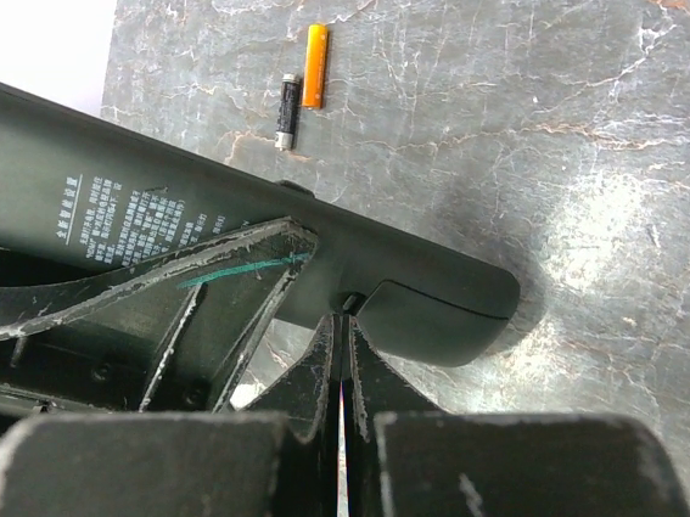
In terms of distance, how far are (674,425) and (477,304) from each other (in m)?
0.134

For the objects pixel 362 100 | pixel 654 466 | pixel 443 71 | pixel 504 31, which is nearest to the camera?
pixel 654 466

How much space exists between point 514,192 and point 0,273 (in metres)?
0.178

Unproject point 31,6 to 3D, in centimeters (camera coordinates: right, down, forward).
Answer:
(-31.6, -25.3, 48.0)

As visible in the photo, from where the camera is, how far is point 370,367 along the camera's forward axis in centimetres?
10.0

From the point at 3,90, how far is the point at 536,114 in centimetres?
16.9

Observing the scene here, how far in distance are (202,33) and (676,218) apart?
336mm

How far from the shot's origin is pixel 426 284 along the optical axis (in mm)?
158

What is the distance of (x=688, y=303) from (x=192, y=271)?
152 millimetres

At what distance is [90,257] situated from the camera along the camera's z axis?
136 mm

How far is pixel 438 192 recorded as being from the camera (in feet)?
0.696

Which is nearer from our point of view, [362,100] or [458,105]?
[458,105]

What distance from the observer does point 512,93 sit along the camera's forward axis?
7.36 inches

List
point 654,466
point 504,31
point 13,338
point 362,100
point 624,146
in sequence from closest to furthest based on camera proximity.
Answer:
point 654,466
point 13,338
point 624,146
point 504,31
point 362,100

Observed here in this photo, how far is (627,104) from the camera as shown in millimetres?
159

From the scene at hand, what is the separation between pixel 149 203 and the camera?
129 millimetres

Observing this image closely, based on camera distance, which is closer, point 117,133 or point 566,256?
point 117,133

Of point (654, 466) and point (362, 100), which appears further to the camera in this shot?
point (362, 100)

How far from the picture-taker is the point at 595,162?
0.166 meters

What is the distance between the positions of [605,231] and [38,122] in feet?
0.569

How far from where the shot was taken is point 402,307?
0.160m

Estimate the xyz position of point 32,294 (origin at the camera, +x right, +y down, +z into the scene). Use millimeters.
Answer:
(-89, 10, 134)

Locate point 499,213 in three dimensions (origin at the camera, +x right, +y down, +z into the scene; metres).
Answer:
(0.062, -0.018, 0.192)
